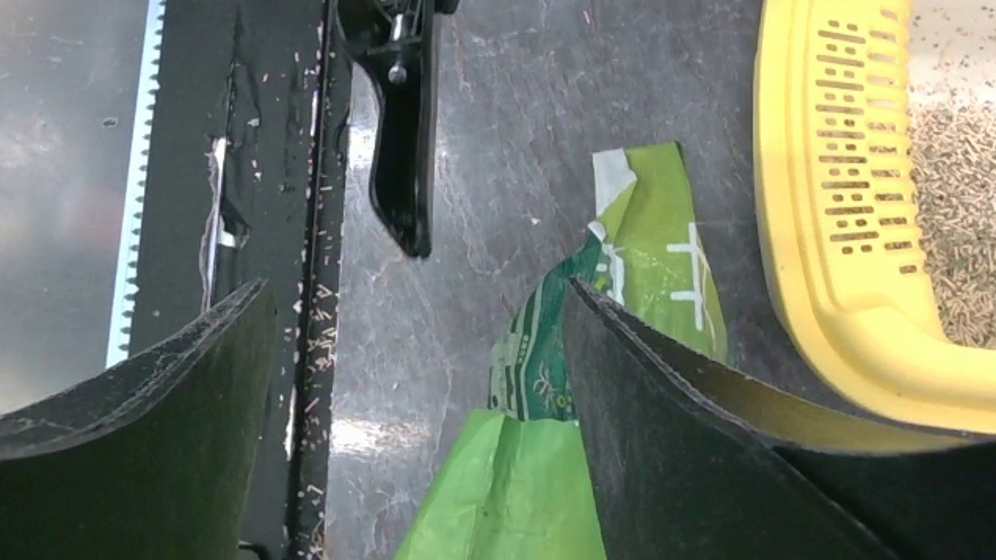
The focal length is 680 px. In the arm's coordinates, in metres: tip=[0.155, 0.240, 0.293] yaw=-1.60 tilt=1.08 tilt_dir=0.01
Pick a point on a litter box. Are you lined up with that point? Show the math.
Litter box: pixel (843, 254)
Going straight down, the gripper lands at: (454, 331)
Gap right in the picture ≈ 0.192 m
Gap up in the picture ≈ 0.033 m
Picture right, in the arm's axes = (cos(yaw), sin(yaw)) = (cos(-1.60), sin(-1.60)) = (-0.029, -1.000)
Picture up, in the arm's axes = (-sin(yaw), cos(yaw)) = (1.000, -0.029)
Move = gap right × picture right + gap up × picture up = 0.192 × (-0.029, -1.000) + 0.033 × (1.000, -0.029) = (0.027, -0.193) m
Target = tip + move = (0.155, 0.240) + (0.027, -0.193) = (0.182, 0.047) m
Length of the move = √(0.027² + (-0.193)²) = 0.195 m
Lined up (within 0.02 m)? 0.195 ≥ 0.02, so no
